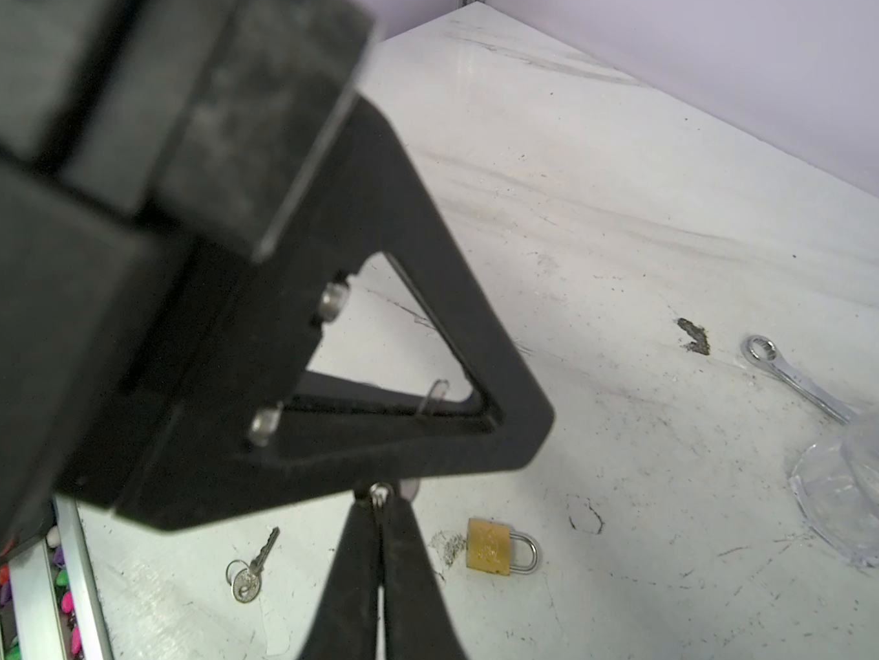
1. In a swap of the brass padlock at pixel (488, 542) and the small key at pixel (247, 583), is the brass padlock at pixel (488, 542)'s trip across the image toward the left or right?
left
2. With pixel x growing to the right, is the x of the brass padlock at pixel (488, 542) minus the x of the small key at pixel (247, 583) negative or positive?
positive
